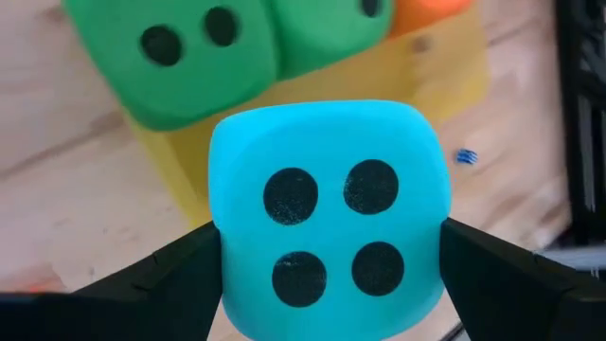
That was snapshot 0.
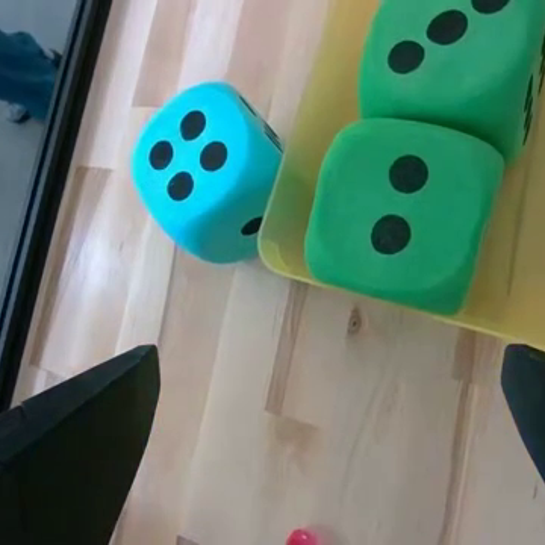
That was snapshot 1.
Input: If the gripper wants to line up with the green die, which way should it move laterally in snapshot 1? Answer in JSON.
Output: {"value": "right"}
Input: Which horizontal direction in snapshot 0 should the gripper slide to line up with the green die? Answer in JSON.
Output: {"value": "left"}
